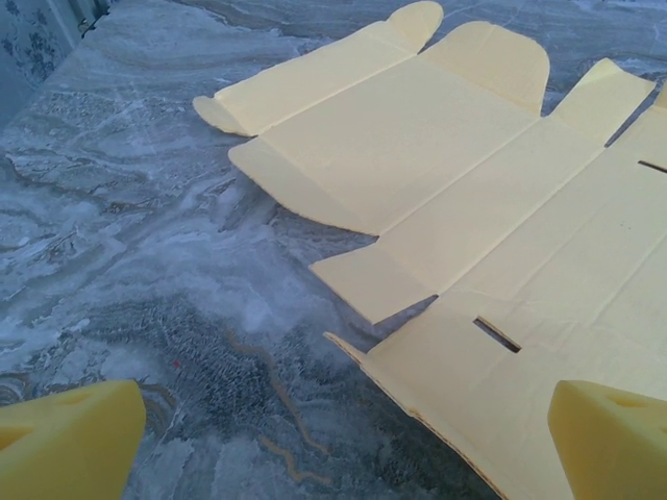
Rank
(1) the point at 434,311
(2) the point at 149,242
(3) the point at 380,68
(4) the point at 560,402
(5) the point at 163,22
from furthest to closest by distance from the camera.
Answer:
(5) the point at 163,22 > (3) the point at 380,68 > (2) the point at 149,242 > (1) the point at 434,311 > (4) the point at 560,402

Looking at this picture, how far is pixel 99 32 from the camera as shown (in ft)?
1.067

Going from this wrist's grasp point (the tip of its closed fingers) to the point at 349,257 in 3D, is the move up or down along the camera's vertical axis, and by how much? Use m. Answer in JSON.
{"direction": "up", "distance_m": 0.032}

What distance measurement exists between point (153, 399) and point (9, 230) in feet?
0.413

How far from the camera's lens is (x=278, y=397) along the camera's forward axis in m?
0.152

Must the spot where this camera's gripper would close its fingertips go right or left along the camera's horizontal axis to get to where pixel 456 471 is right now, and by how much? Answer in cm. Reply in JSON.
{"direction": "right", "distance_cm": 3.8}

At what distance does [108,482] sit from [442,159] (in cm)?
20.5

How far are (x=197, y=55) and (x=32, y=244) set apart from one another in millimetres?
181

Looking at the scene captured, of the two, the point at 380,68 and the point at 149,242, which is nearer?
the point at 149,242

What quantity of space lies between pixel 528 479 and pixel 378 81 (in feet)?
0.789

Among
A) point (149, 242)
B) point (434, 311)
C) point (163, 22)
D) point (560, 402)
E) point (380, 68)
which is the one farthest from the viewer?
point (163, 22)

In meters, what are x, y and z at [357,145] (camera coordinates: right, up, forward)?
(0.011, 0.061, 0.237)

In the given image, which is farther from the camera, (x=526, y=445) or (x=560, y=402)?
(x=526, y=445)

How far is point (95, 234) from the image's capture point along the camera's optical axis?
0.199 m

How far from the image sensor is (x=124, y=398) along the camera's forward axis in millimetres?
88

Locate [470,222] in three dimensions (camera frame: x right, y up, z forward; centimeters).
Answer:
(6.5, 1.4, 20.1)

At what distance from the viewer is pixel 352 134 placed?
0.796ft

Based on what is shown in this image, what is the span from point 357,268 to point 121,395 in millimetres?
116

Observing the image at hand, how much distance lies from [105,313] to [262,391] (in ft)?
0.256

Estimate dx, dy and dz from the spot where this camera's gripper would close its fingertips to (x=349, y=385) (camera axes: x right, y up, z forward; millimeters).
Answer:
(3, -16, 61)

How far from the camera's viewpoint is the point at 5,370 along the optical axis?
0.159m

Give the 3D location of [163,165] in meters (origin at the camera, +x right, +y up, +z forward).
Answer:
(-0.099, 0.048, 0.229)

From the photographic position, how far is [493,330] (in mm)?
167

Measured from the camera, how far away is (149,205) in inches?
8.28

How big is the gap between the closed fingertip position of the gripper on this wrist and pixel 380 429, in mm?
60

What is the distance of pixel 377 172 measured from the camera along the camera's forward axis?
0.732 ft
